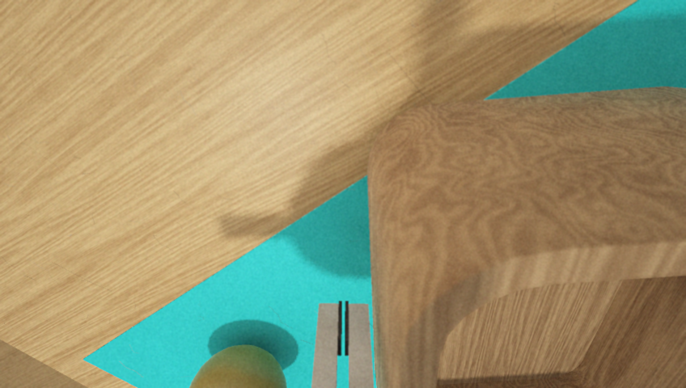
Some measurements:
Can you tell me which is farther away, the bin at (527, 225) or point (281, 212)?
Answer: point (281, 212)
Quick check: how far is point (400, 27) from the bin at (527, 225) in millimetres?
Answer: about 83 mm
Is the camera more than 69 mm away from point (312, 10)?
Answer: yep
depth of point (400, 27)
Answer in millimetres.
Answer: about 112 mm
